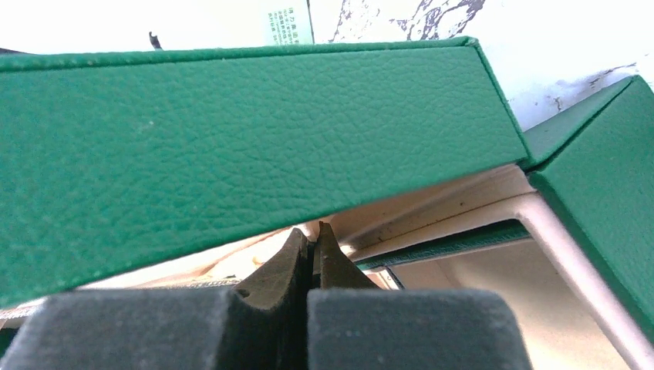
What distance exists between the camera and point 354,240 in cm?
14.2

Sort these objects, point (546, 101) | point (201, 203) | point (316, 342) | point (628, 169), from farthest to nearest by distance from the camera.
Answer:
point (546, 101) > point (628, 169) > point (201, 203) > point (316, 342)

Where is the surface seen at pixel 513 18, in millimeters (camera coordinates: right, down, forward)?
(60, -55, 107)

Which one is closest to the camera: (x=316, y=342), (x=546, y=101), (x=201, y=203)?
(x=316, y=342)

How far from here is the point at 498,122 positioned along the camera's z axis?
6.7cm

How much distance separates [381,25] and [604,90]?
91 millimetres

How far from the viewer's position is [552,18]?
9.9 centimetres

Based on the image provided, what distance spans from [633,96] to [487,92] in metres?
0.048

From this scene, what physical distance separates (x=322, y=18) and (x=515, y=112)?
0.361 feet

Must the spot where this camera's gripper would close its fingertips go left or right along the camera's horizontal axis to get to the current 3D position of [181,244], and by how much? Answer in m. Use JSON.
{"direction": "left", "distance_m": 0.017}

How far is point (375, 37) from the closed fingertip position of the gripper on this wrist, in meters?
0.093

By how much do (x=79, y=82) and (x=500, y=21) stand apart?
0.391 feet

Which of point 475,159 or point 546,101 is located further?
point 546,101

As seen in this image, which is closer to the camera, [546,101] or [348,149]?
[348,149]

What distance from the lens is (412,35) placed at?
14.0 centimetres

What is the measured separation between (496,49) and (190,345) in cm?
12.8

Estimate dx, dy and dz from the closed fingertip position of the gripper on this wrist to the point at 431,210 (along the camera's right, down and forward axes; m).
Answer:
(0.034, -0.012, -0.056)

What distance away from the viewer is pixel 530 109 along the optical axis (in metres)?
0.117

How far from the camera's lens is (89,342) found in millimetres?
31

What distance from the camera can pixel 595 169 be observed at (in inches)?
2.74

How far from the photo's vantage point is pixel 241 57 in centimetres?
5.9

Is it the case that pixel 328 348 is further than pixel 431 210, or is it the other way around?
pixel 431 210

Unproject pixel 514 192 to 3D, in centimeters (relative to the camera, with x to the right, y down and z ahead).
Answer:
(3.8, 0.1, 6.9)

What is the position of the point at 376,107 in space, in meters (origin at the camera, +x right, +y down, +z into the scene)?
(0.009, -0.015, 0.063)

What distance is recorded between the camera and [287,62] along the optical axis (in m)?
0.061

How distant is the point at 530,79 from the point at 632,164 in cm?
4.8
